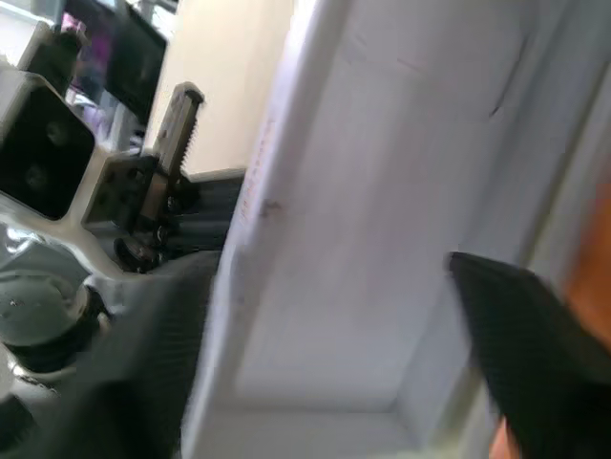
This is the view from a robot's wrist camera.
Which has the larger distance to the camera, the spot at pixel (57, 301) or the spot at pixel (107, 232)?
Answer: The spot at pixel (57, 301)
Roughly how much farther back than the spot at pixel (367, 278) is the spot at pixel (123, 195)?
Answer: Approximately 2.2 cm
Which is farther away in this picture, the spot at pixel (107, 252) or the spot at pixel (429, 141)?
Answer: The spot at pixel (107, 252)
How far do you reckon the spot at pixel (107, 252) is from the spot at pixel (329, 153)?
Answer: Approximately 10.7 cm
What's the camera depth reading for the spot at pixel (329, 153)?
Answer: Approximately 11.6 cm
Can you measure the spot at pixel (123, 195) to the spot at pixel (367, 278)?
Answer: Approximately 10.4 cm
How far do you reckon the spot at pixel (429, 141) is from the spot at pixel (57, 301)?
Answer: Approximately 24.0 cm
